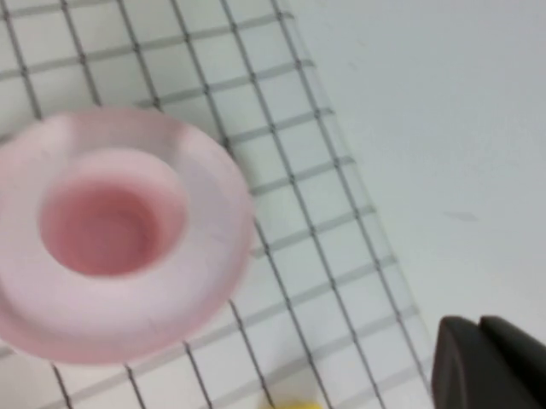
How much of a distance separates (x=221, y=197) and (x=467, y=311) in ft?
0.70

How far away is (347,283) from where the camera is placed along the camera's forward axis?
385 millimetres

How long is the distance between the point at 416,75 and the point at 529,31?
5.23 inches

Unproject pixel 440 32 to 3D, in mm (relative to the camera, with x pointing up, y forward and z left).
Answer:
(152, 442, -148)

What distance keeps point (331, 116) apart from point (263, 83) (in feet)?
0.20

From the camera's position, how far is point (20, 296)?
31.7cm

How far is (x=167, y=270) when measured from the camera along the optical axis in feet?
1.14

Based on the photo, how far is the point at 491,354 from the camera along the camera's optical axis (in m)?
0.09

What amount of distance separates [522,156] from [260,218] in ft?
0.78

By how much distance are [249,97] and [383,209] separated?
5.28 inches

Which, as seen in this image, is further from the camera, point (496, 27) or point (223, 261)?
point (496, 27)

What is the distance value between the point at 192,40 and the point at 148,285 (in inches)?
7.14

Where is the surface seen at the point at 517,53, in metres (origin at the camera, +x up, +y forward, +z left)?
(0.140, 0.463, -0.223)

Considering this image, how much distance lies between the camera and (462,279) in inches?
16.12

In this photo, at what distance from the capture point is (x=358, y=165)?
402 millimetres

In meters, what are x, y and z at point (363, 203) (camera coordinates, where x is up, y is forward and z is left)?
(0.006, 0.400, -0.076)

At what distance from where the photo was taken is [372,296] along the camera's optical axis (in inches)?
15.27

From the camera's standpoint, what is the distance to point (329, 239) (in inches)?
15.21

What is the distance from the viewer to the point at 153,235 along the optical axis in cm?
34.9

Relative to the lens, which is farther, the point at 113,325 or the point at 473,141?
the point at 473,141

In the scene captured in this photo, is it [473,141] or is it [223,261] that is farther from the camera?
[473,141]
